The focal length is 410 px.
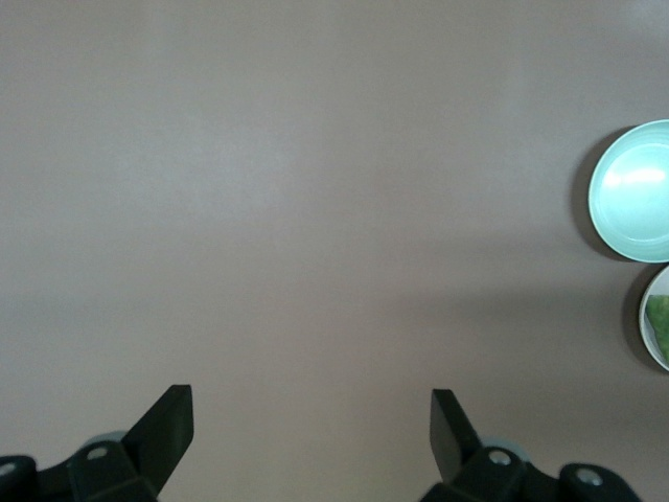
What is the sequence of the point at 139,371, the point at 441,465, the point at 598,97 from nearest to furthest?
1. the point at 441,465
2. the point at 598,97
3. the point at 139,371

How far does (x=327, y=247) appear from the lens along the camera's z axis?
61.5 centimetres

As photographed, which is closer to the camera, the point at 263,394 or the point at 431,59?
the point at 431,59

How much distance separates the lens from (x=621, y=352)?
0.62m

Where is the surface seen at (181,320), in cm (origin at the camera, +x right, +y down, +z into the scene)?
(-24.7, 10.3, 63.7)

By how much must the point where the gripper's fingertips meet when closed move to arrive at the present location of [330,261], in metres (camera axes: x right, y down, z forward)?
(0.000, -0.052, 0.453)

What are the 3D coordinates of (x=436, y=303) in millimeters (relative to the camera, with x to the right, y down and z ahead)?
(151, 74, 620)

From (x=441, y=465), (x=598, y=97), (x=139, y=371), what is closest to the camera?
(x=441, y=465)

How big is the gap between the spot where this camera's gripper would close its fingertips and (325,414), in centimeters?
52.2

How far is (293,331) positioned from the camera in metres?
0.63

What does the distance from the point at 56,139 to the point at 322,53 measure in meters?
0.42

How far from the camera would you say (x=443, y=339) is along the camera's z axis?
2.057ft

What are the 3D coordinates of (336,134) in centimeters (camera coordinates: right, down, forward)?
(-0.3, -17.7, 59.3)

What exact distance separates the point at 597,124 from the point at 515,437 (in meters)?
0.49

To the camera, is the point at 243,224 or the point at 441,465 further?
the point at 243,224

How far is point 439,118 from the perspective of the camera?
58.6 cm

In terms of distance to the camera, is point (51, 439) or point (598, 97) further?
point (51, 439)

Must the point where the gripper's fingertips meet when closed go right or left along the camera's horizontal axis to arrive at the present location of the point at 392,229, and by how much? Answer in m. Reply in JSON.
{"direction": "right", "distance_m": 0.092}

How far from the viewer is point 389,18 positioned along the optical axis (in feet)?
1.87

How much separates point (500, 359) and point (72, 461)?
626 mm

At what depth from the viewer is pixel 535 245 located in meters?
0.60

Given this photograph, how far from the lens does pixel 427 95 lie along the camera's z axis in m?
0.58

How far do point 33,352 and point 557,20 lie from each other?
94.3 cm

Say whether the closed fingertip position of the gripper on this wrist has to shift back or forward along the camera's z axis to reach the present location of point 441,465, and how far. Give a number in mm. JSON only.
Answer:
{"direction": "back", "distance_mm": 31}

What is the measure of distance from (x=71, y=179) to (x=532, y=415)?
0.81 metres

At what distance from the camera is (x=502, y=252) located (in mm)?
608

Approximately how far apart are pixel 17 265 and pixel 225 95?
0.42m
